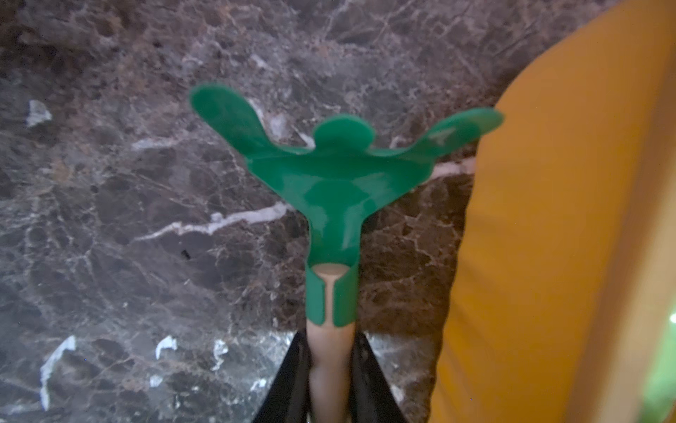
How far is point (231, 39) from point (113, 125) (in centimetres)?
5.3

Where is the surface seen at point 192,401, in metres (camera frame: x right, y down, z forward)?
(-0.064, 0.082, 0.108)

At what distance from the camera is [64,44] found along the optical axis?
83mm

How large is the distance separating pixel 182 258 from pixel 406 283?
0.091m

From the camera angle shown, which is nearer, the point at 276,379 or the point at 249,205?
the point at 276,379

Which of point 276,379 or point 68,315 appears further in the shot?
point 68,315

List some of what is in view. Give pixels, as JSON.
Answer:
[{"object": "green hand rake", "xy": [336, 176]}]

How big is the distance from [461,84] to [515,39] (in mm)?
22

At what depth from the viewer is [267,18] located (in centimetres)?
8.2

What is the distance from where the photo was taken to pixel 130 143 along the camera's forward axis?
0.292 ft

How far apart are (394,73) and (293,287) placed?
0.085 meters

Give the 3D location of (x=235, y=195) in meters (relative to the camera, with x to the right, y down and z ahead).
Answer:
(-0.037, -0.006, 0.092)

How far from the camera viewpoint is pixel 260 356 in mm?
103

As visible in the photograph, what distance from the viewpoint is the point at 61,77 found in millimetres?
85

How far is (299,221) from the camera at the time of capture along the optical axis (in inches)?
3.65

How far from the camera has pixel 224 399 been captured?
107 millimetres

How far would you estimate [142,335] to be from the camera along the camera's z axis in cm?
10.3
